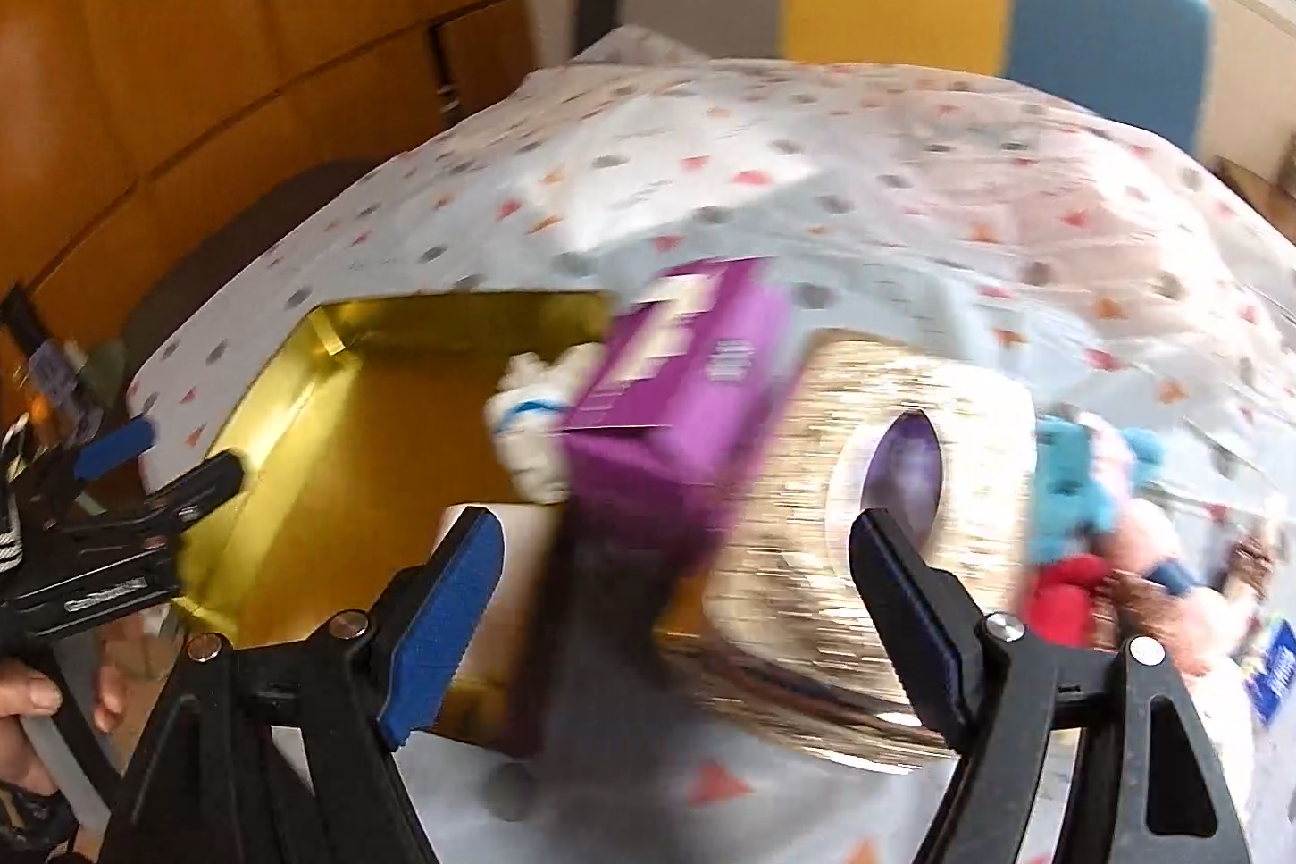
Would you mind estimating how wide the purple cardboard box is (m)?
0.071 m
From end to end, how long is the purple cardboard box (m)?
0.133 m
